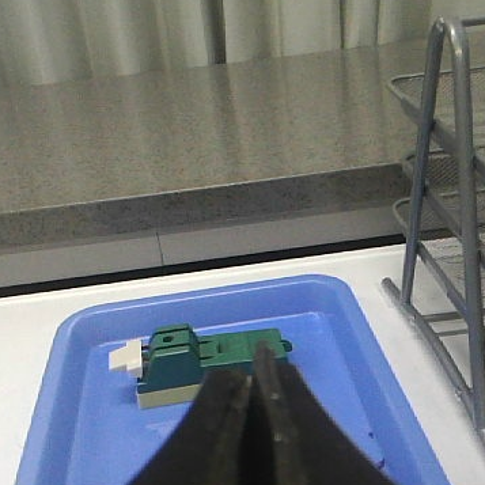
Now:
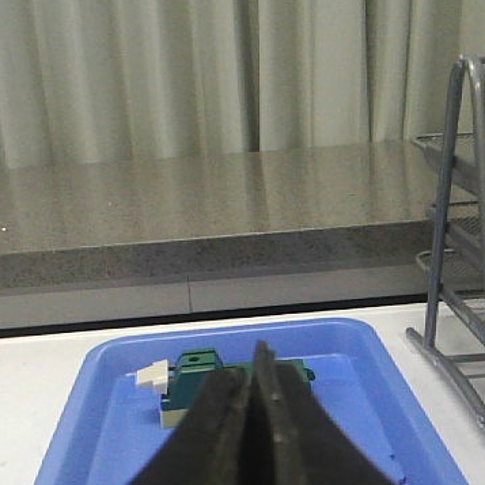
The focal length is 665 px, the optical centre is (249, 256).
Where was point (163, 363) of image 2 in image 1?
[136, 343]
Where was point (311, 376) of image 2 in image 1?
[289, 348]
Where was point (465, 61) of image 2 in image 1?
[445, 25]
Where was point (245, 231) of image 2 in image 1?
[214, 182]
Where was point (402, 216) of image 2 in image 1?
[379, 158]
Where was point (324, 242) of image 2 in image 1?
[297, 189]
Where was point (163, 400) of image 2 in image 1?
[139, 383]
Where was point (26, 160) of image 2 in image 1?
out of view
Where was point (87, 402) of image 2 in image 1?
[60, 389]
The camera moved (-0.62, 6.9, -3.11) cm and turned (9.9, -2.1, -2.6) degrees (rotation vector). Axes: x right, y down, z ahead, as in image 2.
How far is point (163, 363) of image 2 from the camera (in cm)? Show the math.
Same point in image 1: (136, 343)
Lens distortion: small
With the camera's turn undone = (136, 343) rotated by (-9.9, 2.1, 2.6) degrees = (151, 458)
Shift in y = 458 - 363 = 95 px
Pixels from centre = 458 - 256 = 202 px
Depth = (focal length * move down - pixels from centre * move ahead) / shift = (665 * 6.9 - 202 * (-3.11)) / 95 = (4588.5 - (-628.22)) / 95 = 5216.72 / 95 = 54.9 cm
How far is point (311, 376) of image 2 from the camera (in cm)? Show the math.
Same point in image 1: (289, 348)
Lens distortion: small
With the camera's turn undone = (289, 348) rotated by (-9.9, 2.1, 2.6) degrees = (309, 472)
Shift in y = 472 - 376 = 96 px
Pixels from centre = 472 - 256 = 216 px
Depth = (focal length * move down - pixels from centre * move ahead) / shift = (665 * 6.9 - 216 * (-3.11)) / 96 = (4588.5 - (-671.76)) / 96 = 5260.26 / 96 = 54.8 cm
